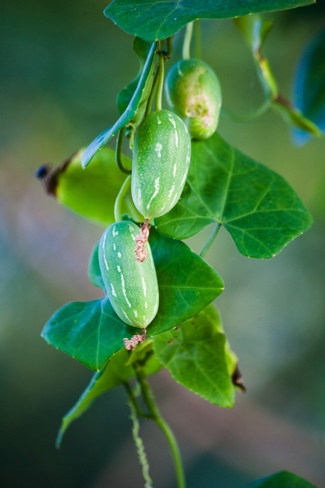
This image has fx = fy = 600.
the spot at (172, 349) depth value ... 31 cm
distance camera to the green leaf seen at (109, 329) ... 27 cm
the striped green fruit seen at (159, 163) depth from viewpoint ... 25 cm
